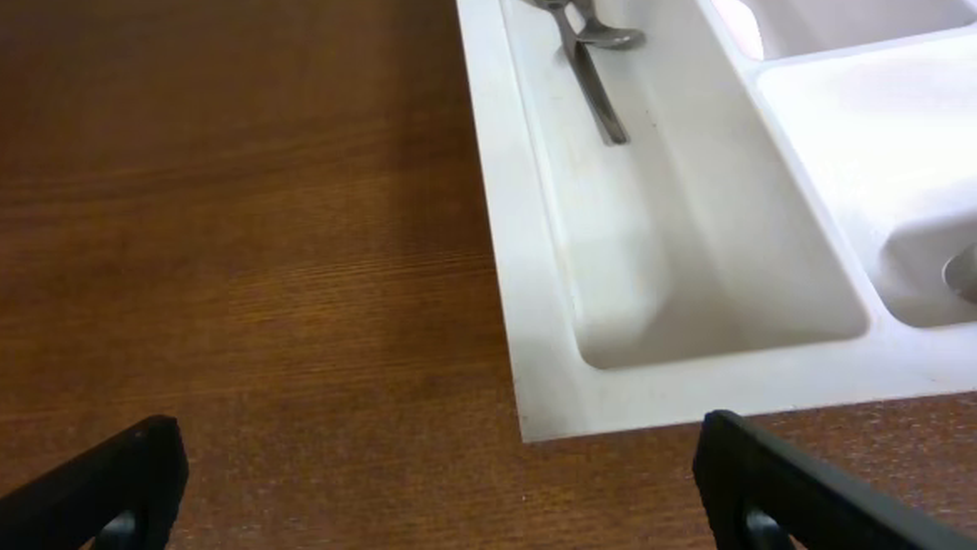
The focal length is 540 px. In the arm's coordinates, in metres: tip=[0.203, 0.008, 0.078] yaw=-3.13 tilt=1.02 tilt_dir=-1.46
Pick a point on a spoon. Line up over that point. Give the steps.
Spoon: pixel (548, 0)
Spot straight below the gripper: (485, 505)
Offset right in the picture ≈ 0.042 m
Offset up in the picture ≈ 0.242 m
Picture right, in the arm's axes = (cos(yaw), sin(yaw)) = (cos(-3.13), sin(-3.13)) = (-1.000, -0.012)
Picture up, in the arm's axes = (-sin(yaw), cos(yaw)) = (0.012, -1.000)
Move = offset right × picture right + offset up × picture up = 0.042 × (-1.000, -0.012) + 0.242 × (0.012, -1.000) = (-0.039, -0.243) m
Goal = tip + move = (0.203, 0.008) + (-0.039, -0.243) = (0.164, -0.235) m
Length of the move = √((-0.039)² + (-0.243)²) = 0.246 m
Already lined up (within 0.02 m)? 0.246 ≥ 0.02, so no
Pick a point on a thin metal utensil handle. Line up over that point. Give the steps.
Thin metal utensil handle: pixel (578, 54)
Spot straight below the gripper: (485, 505)
Offset right in the picture ≈ 0.052 m
Offset up in the picture ≈ 0.199 m
Picture right, in the arm's axes = (cos(yaw), sin(yaw)) = (cos(-3.13), sin(-3.13)) = (-1.000, -0.012)
Picture up, in the arm's axes = (-sin(yaw), cos(yaw)) = (0.012, -1.000)
Move = offset right × picture right + offset up × picture up = 0.052 × (-1.000, -0.012) + 0.199 × (0.012, -1.000) = (-0.050, -0.200) m
Goal = tip + move = (0.203, 0.008) + (-0.050, -0.200) = (0.153, -0.192) m
Length of the move = √((-0.050)² + (-0.200)²) = 0.206 m
Already lined up (within 0.02 m)? 0.206 ≥ 0.02, so no
